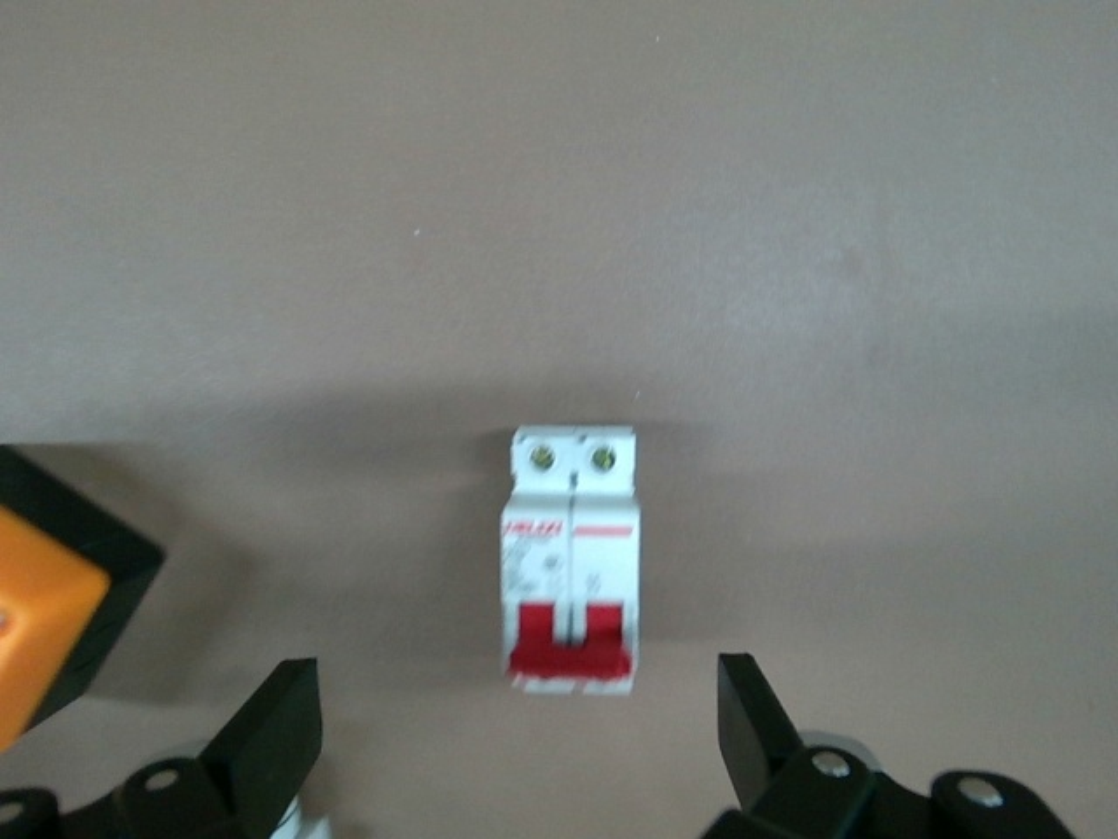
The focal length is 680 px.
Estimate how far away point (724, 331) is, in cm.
23.4
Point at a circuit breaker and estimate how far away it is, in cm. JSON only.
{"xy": [572, 511], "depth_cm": 18.0}
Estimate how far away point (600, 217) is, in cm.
23.2
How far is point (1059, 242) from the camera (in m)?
0.225
